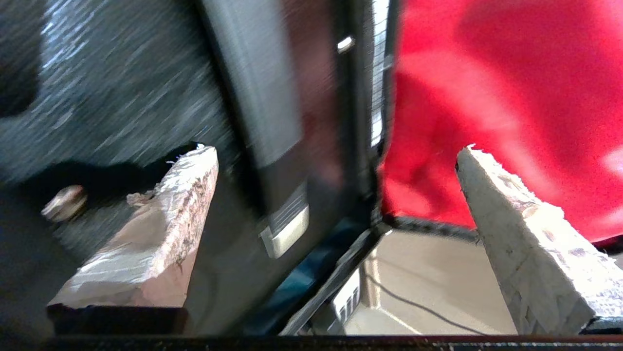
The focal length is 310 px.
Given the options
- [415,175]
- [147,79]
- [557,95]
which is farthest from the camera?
[415,175]

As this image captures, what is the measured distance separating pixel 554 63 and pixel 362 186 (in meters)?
0.145

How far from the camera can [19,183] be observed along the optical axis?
9.0cm

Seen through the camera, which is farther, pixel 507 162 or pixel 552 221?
pixel 507 162

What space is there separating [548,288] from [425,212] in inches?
7.12

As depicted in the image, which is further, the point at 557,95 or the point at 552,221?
the point at 557,95

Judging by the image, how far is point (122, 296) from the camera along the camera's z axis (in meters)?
0.062

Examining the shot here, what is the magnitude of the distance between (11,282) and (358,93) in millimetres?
190

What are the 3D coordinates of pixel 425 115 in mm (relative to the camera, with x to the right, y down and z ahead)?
(77, -42, 215)

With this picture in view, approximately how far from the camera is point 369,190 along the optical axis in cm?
25.9

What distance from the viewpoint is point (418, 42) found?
19.1cm

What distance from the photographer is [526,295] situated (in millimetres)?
78

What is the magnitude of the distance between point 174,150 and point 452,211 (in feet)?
0.658

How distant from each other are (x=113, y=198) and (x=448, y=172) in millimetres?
208

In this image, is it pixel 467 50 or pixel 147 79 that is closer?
pixel 147 79

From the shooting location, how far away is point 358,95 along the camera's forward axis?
210mm

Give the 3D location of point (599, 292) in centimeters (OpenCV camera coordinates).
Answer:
(5.8, 2.4, 6.4)

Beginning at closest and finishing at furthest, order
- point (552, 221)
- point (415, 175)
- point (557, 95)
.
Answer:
point (552, 221)
point (557, 95)
point (415, 175)

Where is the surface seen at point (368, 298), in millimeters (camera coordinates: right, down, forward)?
(125, 279, 722)

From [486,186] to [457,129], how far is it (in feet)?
0.410

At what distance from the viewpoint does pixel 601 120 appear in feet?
0.563

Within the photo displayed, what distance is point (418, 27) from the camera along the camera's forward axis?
18.6 centimetres

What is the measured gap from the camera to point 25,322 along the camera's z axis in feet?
0.348
